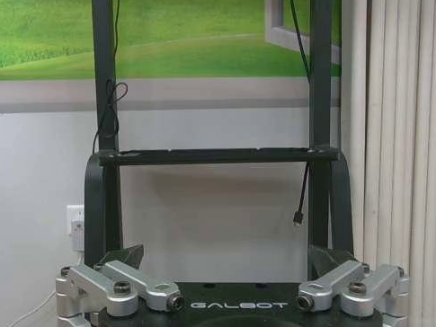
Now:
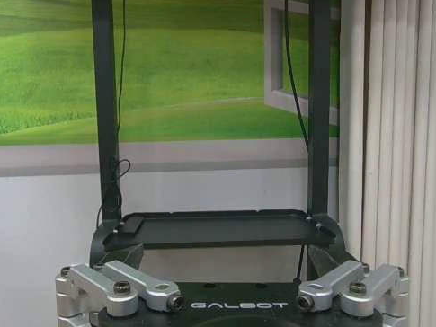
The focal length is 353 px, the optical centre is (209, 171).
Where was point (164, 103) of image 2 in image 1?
[162, 39]
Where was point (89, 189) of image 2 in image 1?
[84, 127]
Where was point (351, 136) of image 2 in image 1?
[354, 66]
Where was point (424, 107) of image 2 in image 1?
[429, 36]
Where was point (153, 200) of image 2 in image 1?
[151, 140]
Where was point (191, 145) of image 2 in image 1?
[190, 83]
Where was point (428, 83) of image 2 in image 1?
[432, 11]
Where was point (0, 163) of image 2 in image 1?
out of view
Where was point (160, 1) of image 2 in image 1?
out of view
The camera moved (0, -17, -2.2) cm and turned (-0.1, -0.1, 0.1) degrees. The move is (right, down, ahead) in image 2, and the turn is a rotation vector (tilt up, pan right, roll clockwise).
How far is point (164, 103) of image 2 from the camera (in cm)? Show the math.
Same point in image 1: (162, 39)
Lens distortion: small
Corrected for the turn = (162, 39) rotated by (0.1, 0.1, -0.1) degrees = (162, 38)
Parallax in y = 38 - 103 = -65 px
Pixels from centre = 38 - 171 = -133 px
Depth = (focal length · move down - pixels from centre · move ahead) / parallax = (353 · (-17) - (-133) · (-2.2)) / (-65) = (-6001 - 292.6) / (-65) = -6293.6 / (-65) = 96.8 cm
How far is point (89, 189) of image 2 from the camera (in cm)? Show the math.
Same point in image 1: (84, 127)
Lens distortion: small
Corrected for the turn = (84, 127) rotated by (0.1, 0.1, -0.1) degrees = (85, 127)
Parallax in y = 127 - 189 = -62 px
Pixels from centre = 127 - 171 = -44 px
Depth = (focal length · move down - pixels from centre · move ahead) / parallax = (353 · (-17) - (-44) · (-2.2)) / (-62) = (-6001 - 96.8) / (-62) = -6097.8 / (-62) = 98.4 cm
